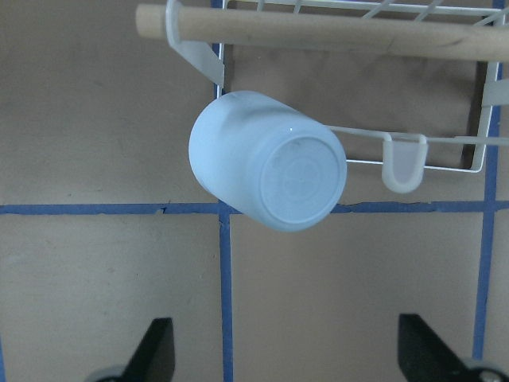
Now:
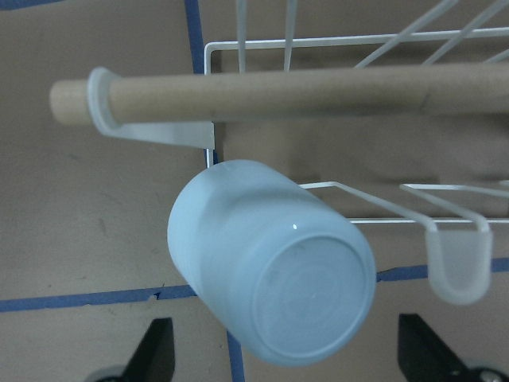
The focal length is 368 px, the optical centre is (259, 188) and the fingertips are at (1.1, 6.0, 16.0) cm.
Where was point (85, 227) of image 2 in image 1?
[104, 146]
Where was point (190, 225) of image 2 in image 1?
[211, 134]
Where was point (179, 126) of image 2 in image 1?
[205, 57]
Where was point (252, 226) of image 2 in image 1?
[263, 128]
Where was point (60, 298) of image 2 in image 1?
[78, 206]
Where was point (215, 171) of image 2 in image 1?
[232, 96]
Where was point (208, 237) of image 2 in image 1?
[228, 138]
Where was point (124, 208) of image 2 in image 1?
[140, 133]
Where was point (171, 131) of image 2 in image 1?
[201, 60]
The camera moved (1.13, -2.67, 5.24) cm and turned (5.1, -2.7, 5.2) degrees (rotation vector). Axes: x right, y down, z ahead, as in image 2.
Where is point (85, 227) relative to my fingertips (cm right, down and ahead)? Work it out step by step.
Same point in image 1: (104, 146)
Lens distortion: small
Without the rotation = (104, 146) rotated by (-5.1, 2.7, -5.2) degrees = (123, 192)
Disparity in x = 123 - 85 = 38 px
Pixels from centre = 123 - 259 = -136 px
Depth = (focal length * move right - pixels from centre * move ahead) / disparity = (368 * 1.13 - (-136) * 5.24) / 38 = (415.84 - (-712.64)) / 38 = 1128.48 / 38 = 29.7 cm
Right of the camera = (x - centre x) * depth / focal length = (85 - 259) * 29.7 / 368 = -14.0 cm
Down from the camera = (y - centre y) * depth / focal length = (227 - 188) * 29.7 / 368 = 3.1 cm
Offset = (right, down, depth) - fingertips = (-14.0, 3.1, 29.7) - (1.1, 6.0, 16.0) = (-15.1, -2.9, 13.7) cm
Would the fingertips close on that exact spot? no
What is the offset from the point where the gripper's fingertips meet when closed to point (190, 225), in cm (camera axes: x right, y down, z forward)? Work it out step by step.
Same point in image 1: (211, 134)
Lens distortion: small
Without the rotation = (211, 134) rotated by (-5.1, 2.7, -5.2) degrees = (226, 171)
Disparity in y = 171 - 225 = -54 px
Pixels from centre = 171 - 188 = -17 px
Depth = (focal length * move down - pixels from centre * move ahead) / disparity = (368 * (-2.67) - (-17) * 5.24) / (-54) = (-982.56 - (-89.08)) / (-54) = -893.48 / (-54) = 16.5 cm
Right of the camera = (x - centre x) * depth / focal length = (190 - 259) * 16.5 / 368 = -3.1 cm
Down from the camera = (y - centre y) * depth / focal length = (225 - 188) * 16.5 / 368 = 1.7 cm
Offset = (right, down, depth) - fingertips = (-3.1, 1.7, 16.5) - (1.1, 6.0, 16.0) = (-4.2, -4.3, 0.5) cm
Would the fingertips close on that exact spot? no
